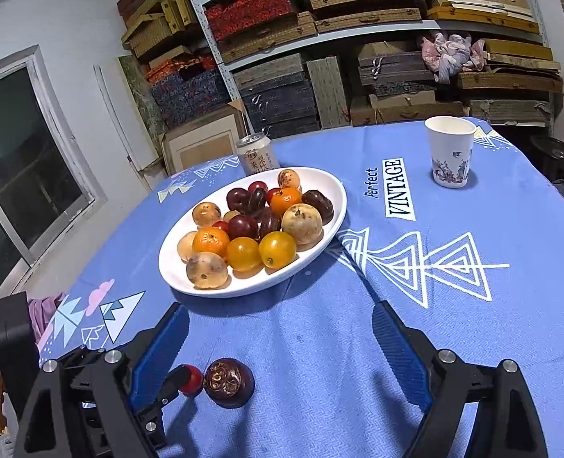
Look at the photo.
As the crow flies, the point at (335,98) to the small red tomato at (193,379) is 134 centimetres.
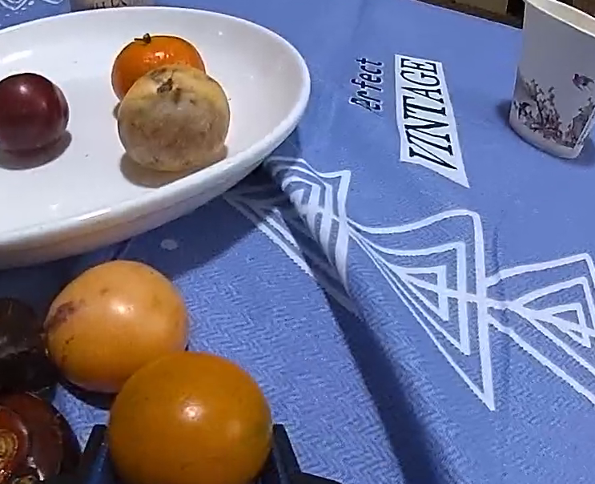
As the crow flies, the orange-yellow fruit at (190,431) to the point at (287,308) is 7 centimetres.
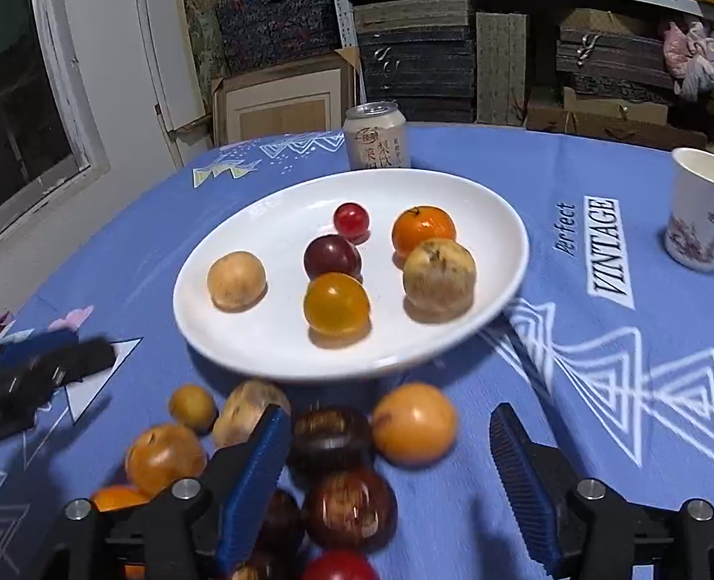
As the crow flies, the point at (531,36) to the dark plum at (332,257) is 124 centimetres.
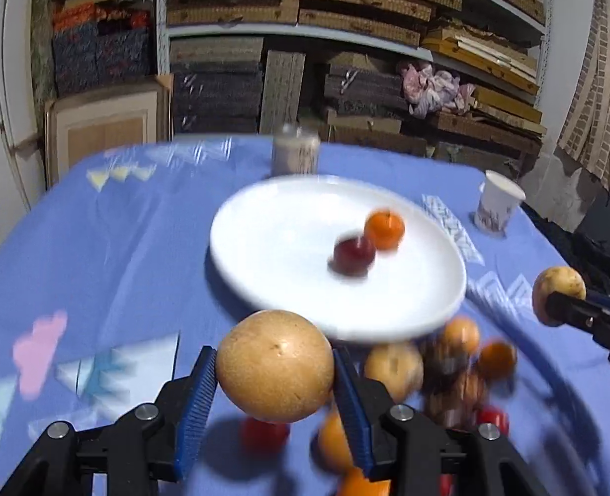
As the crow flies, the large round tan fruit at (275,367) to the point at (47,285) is 28 centimetres.
